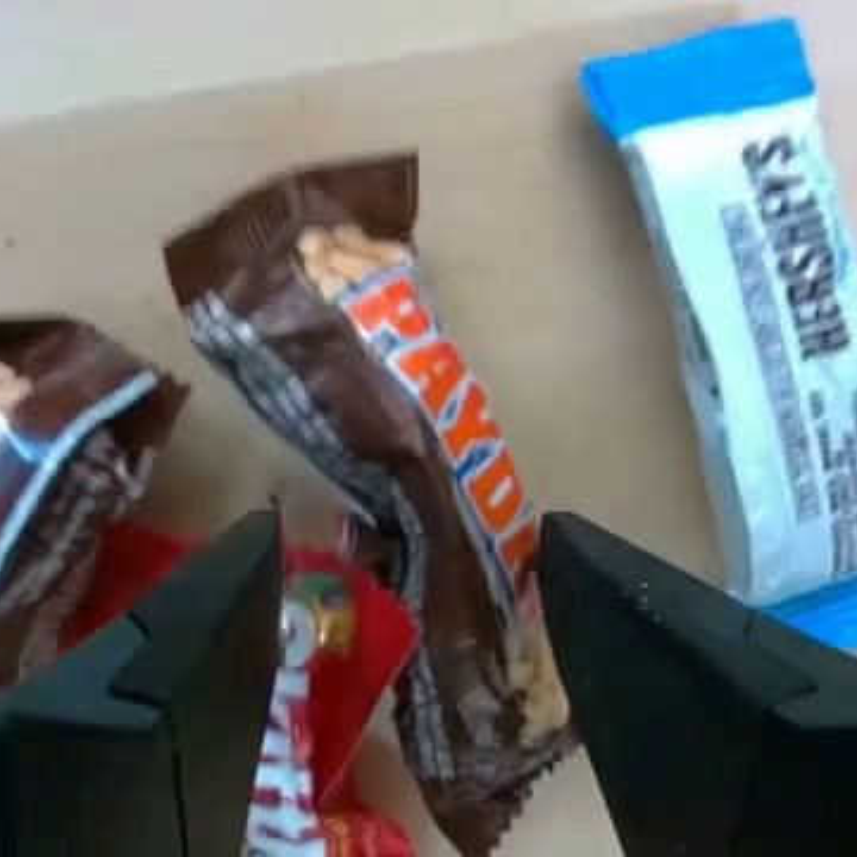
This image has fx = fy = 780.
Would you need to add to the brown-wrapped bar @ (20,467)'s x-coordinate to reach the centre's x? yes
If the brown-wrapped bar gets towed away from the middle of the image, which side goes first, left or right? left
